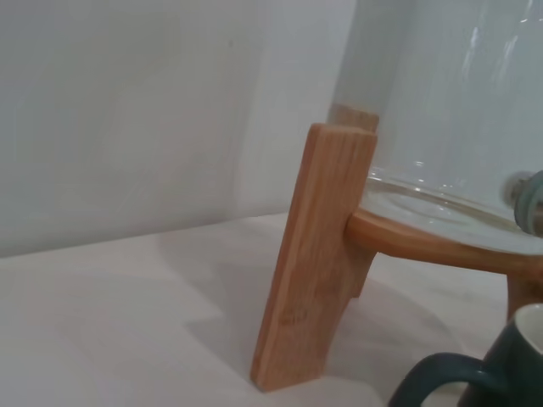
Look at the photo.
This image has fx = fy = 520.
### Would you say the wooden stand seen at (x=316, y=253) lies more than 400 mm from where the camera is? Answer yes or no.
no

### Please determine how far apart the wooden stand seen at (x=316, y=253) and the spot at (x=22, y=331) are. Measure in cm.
15.9

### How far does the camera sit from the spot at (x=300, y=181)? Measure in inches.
9.3

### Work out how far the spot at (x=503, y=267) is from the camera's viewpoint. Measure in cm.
25.1

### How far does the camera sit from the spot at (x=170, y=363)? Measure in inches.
10.9

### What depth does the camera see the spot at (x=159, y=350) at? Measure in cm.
28.5

